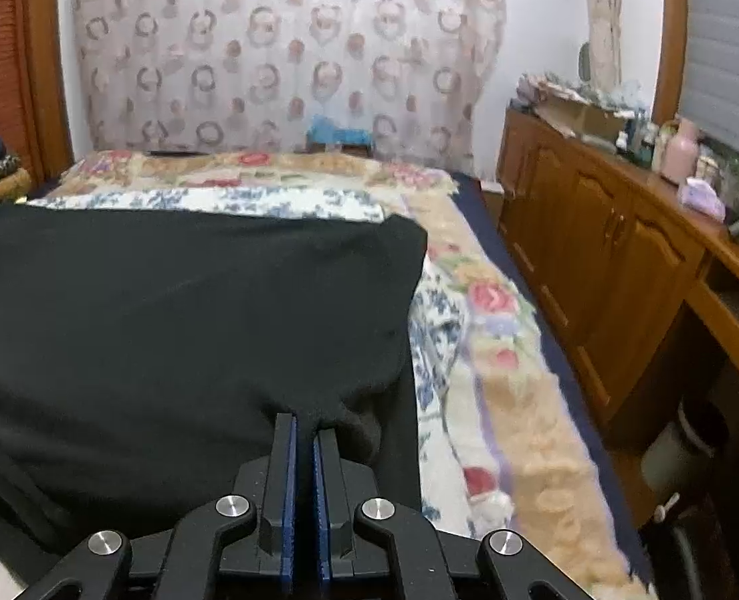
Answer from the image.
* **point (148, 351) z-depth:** 0.200 m
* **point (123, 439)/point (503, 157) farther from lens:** Point (503, 157)
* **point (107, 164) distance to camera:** 1.239 m
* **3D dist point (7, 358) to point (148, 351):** 0.095 m
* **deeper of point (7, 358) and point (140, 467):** Point (7, 358)
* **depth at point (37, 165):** 1.083 m
